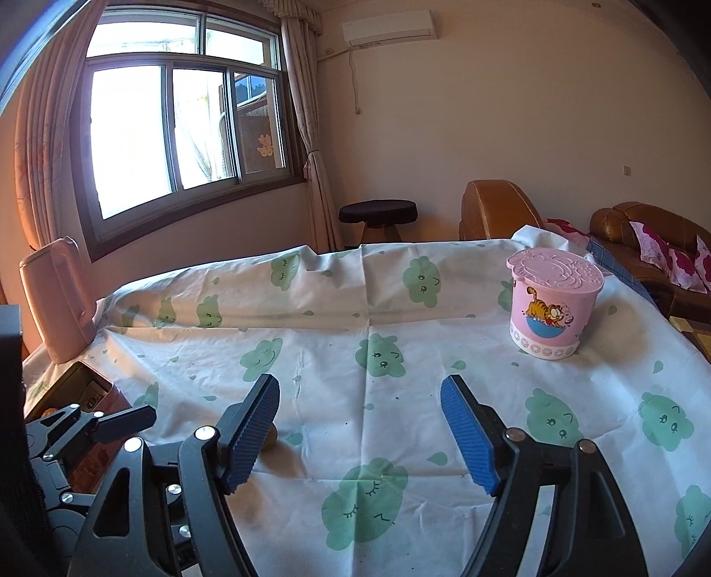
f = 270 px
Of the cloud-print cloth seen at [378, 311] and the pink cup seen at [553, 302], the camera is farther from the cloud-print cloth.
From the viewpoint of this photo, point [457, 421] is 94 millimetres away.
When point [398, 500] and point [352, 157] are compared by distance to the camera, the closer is point [398, 500].
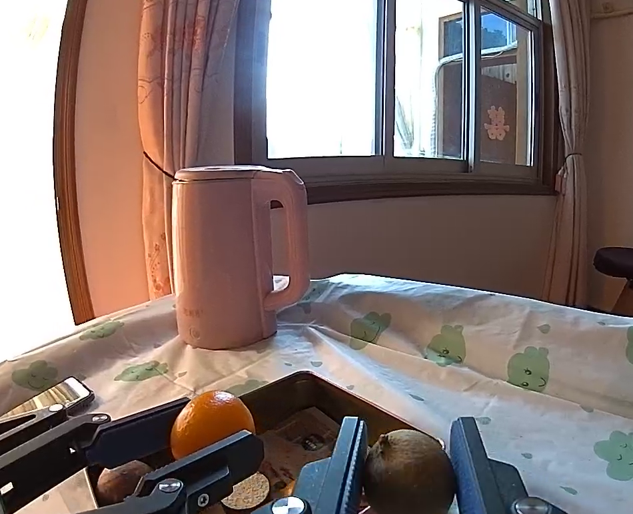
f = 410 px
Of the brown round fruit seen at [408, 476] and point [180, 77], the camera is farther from point [180, 77].
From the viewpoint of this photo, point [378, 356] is 420 millimetres away.
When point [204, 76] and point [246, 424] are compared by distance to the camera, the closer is point [246, 424].
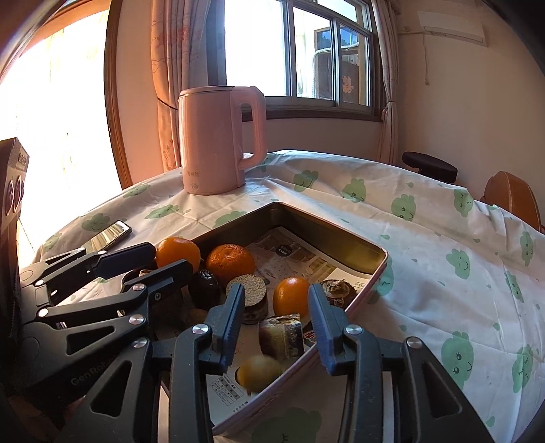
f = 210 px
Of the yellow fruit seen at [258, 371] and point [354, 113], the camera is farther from point [354, 113].
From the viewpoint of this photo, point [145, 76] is 624 millimetres away.
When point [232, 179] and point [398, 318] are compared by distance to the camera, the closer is point [398, 318].
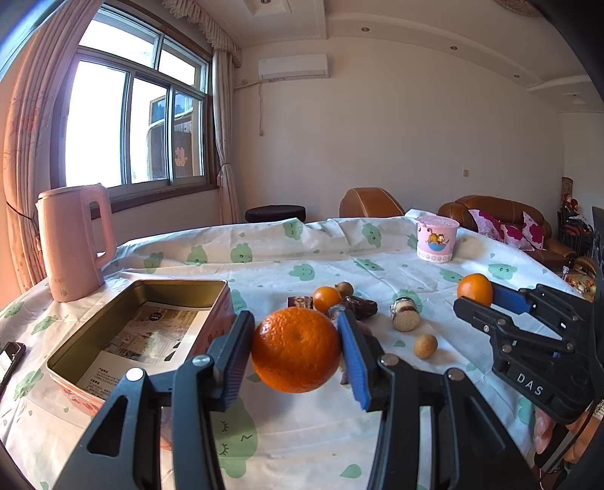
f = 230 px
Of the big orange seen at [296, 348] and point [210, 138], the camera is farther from point [210, 138].
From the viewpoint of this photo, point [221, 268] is 409 millimetres away.
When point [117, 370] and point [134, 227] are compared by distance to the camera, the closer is point [117, 370].
